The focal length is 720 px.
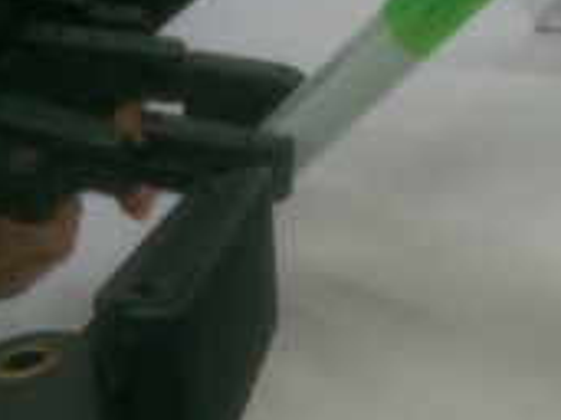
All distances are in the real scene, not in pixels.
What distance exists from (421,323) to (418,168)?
0.255 ft

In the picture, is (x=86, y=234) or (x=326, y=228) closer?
(x=326, y=228)

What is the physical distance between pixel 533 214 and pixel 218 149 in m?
0.110

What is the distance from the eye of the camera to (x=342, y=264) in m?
0.272

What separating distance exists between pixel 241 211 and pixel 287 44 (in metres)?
0.365

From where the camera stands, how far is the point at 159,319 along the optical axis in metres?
0.068

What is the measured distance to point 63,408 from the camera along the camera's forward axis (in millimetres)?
63

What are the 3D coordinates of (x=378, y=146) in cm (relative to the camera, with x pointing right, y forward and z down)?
(4.4, 31.2, -2.8)

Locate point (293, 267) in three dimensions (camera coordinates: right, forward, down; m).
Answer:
(0.006, 0.286, 0.022)

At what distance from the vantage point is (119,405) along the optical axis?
7.1 cm

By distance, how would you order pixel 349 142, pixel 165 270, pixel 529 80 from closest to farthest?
pixel 165 270
pixel 529 80
pixel 349 142

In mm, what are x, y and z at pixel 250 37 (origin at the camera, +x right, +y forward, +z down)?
(-18, 468, -112)

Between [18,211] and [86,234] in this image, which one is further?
[86,234]

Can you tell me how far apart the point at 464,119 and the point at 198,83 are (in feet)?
0.392

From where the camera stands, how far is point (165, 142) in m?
0.200

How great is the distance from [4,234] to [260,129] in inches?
3.60

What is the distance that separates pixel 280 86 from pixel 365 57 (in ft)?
0.149

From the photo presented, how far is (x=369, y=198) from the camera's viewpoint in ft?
0.951

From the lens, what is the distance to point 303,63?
405mm

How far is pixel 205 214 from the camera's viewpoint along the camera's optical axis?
86 millimetres

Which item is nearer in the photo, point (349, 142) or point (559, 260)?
point (559, 260)

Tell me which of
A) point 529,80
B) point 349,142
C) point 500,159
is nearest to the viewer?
point 500,159

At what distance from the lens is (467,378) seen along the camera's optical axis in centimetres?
20.7
